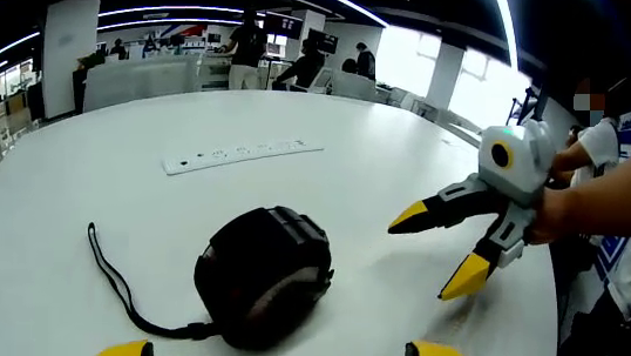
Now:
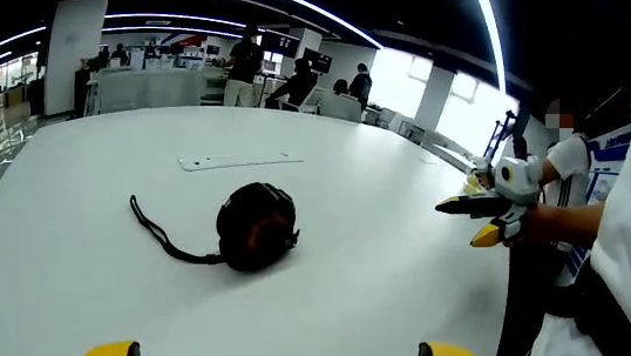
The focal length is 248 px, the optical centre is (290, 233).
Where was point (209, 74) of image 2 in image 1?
[210, 61]
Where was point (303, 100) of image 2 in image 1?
[311, 81]
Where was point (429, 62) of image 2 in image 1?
[438, 39]
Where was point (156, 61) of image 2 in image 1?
[156, 53]
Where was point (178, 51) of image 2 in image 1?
[179, 42]
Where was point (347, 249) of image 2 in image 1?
[397, 283]
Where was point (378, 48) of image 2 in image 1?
[383, 27]
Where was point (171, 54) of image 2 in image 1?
[172, 46]
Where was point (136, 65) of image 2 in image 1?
[135, 58]
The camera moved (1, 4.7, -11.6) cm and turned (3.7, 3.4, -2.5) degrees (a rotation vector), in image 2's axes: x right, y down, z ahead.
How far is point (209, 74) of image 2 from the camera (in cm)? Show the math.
Match in image 1: (210, 61)
Lens distortion: too large to triangulate
Estimated depth ≈ 274.1 cm
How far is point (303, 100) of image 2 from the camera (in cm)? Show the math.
Match in image 1: (311, 81)
Lens distortion: too large to triangulate
Estimated depth ≈ 286.5 cm
